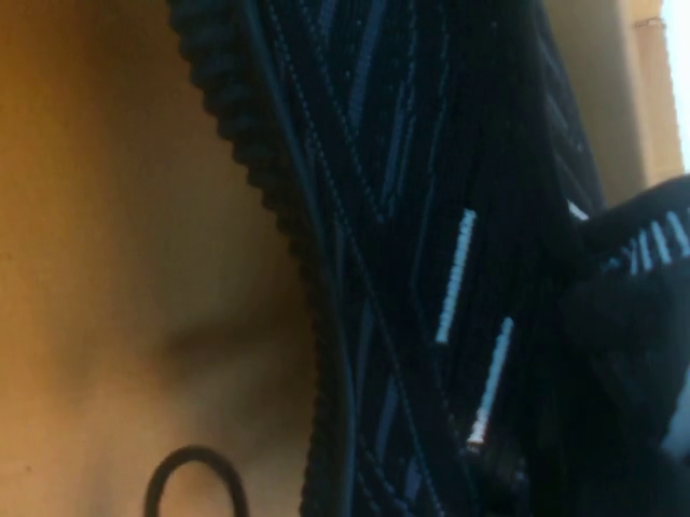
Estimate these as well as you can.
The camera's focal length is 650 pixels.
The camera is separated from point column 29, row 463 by 0.200 meters.
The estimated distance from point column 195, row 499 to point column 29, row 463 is 0.058 meters.
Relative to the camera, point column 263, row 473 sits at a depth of 0.247 meters.
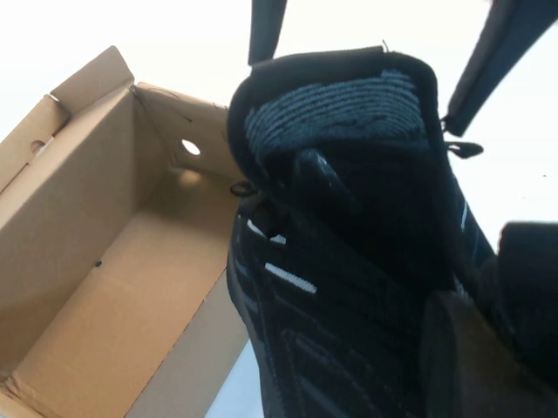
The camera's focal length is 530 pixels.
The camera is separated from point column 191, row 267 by 0.564 meters.
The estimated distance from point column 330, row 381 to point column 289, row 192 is 0.054 meters.
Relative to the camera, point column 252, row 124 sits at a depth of 0.144 meters.
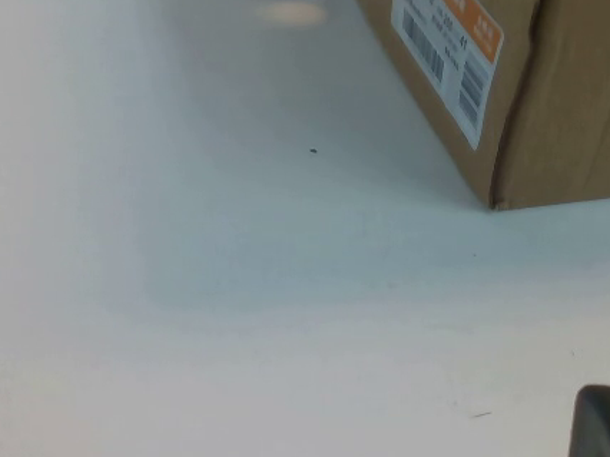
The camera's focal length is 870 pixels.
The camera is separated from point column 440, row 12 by 0.358 meters.
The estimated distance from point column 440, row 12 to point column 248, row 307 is 0.152 meters.
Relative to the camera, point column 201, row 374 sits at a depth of 0.267 meters.
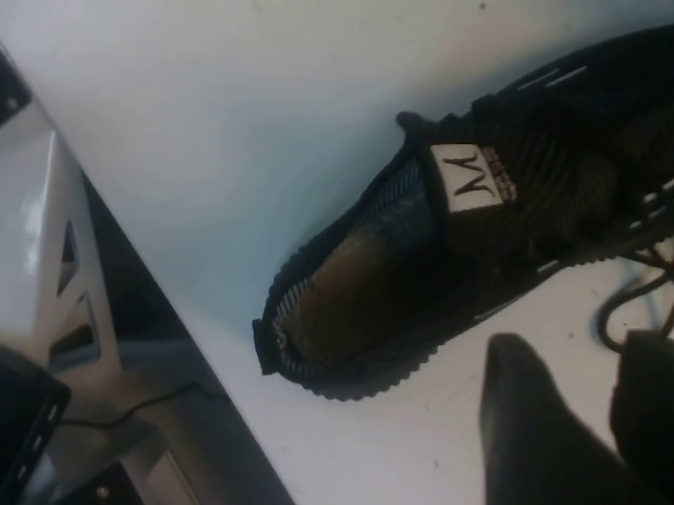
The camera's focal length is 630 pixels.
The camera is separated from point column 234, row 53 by 0.370 meters.
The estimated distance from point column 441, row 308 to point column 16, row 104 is 0.295 meters.
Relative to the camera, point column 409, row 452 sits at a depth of 0.313 meters.
